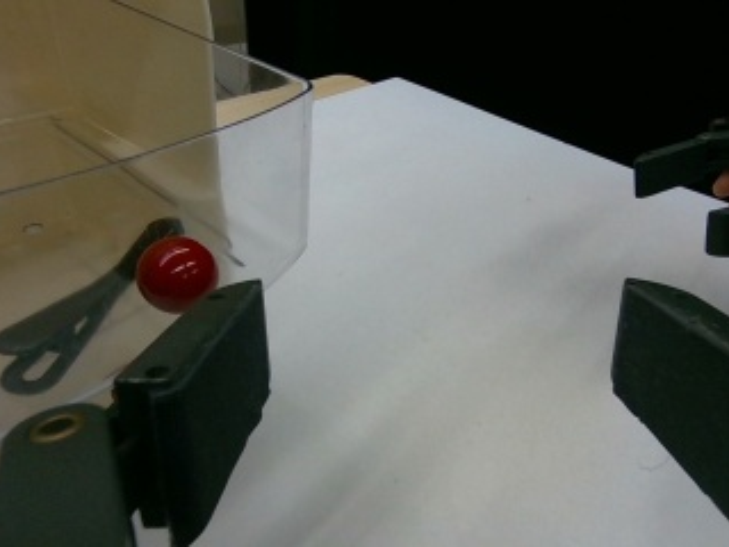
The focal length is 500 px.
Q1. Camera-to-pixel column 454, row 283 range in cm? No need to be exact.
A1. approx. 34 centimeters

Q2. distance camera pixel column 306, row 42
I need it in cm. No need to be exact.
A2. approx. 118 centimeters

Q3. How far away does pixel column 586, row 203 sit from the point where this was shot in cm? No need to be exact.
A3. approx. 45 centimeters

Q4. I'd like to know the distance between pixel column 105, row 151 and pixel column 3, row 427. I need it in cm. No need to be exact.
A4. approx. 15 centimeters

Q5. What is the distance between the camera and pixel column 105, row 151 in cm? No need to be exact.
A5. approx. 23 centimeters

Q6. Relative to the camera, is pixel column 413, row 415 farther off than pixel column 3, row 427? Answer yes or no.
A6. yes

